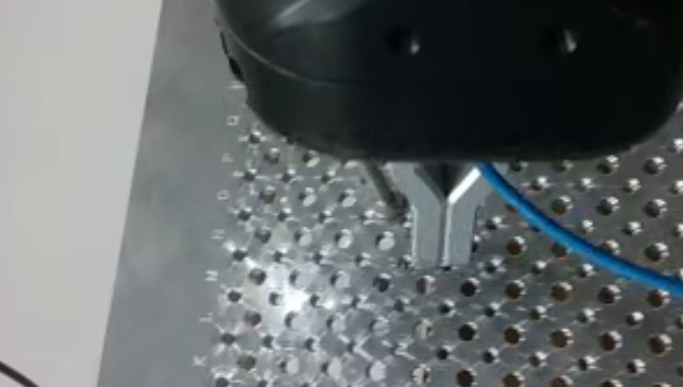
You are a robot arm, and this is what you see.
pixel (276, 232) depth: 0.342 metres
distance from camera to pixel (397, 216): 0.330 metres
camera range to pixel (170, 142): 0.369 metres
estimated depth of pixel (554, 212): 0.316 metres
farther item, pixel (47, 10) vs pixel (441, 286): pixel (47, 10)
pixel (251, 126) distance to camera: 0.360 metres
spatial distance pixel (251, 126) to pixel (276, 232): 0.058 metres
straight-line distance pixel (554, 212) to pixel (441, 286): 0.062 metres
